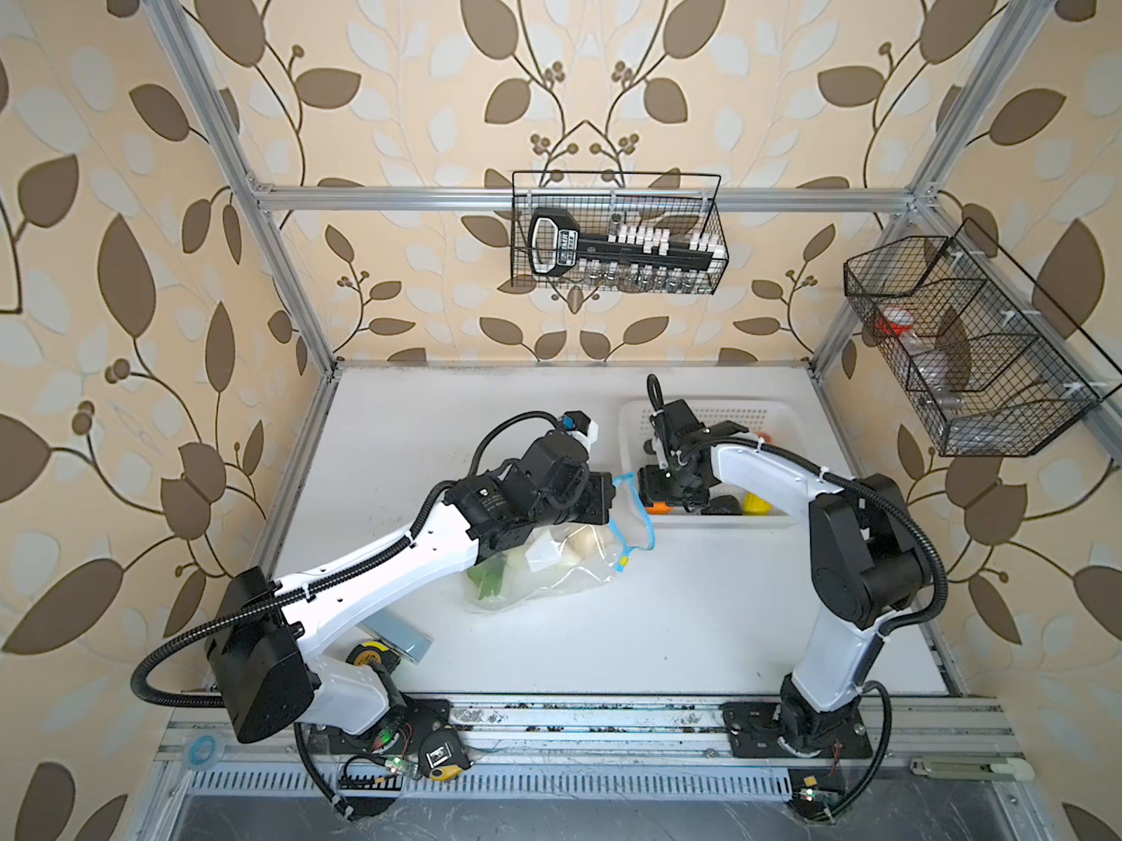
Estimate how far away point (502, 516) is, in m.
0.532
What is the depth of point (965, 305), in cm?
79.2
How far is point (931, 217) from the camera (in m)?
0.881
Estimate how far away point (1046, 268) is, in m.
0.711
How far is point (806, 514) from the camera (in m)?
0.521
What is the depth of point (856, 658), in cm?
57.0
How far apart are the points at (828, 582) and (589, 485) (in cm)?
28.0
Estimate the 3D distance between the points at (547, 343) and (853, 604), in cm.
85.7
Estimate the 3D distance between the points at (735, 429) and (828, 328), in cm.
65.1
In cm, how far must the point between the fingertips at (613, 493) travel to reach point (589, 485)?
10.5
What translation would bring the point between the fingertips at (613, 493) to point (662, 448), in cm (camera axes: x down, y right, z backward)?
-6.4, 8.2, -4.9
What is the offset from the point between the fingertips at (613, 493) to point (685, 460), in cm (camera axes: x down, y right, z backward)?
-5.3, 9.1, 4.8
